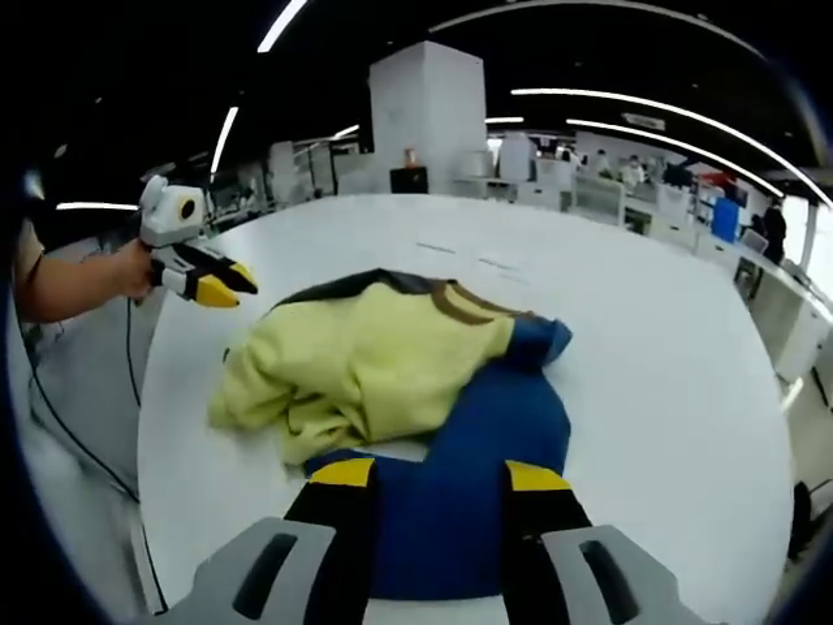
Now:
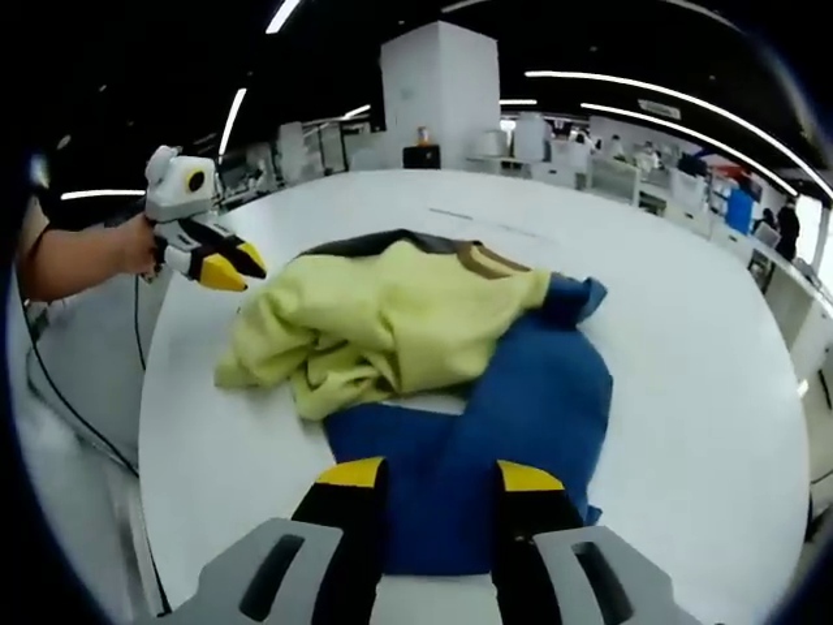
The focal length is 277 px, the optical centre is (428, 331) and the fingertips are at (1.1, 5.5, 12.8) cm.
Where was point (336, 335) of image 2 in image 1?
[310, 388]
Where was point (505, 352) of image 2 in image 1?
[468, 399]
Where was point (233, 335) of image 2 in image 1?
[221, 382]
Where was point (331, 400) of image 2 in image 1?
[309, 447]
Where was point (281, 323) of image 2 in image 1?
[262, 376]
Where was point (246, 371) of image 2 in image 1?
[233, 417]
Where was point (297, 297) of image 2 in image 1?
[276, 350]
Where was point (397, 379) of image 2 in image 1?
[366, 429]
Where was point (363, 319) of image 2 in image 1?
[335, 373]
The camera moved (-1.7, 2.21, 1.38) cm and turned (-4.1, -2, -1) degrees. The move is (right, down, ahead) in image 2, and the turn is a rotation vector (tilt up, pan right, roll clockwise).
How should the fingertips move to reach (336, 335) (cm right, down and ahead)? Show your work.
In image 1: (310, 388)
Lens distortion: too large to triangulate
Depth ≈ 16.6 cm
Right of the camera ≈ -5.8 cm
Down from the camera ≈ 0.2 cm
Offset = (right, down, depth) - fingertips = (-5.8, 0.2, 16.6) - (1.1, 5.5, 12.8) = (-6.9, -5.3, 3.8) cm
Between the fingers? no
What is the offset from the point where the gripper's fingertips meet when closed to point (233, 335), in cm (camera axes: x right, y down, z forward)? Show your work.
In image 1: (221, 382)
Lens distortion: too large to triangulate
Depth ≈ 16.0 cm
Right of the camera ≈ -13.7 cm
Down from the camera ≈ 0.2 cm
Offset = (right, down, depth) - fingertips = (-13.7, 0.2, 16.0) - (1.1, 5.5, 12.8) = (-14.8, -5.3, 3.2) cm
Between the fingers? no
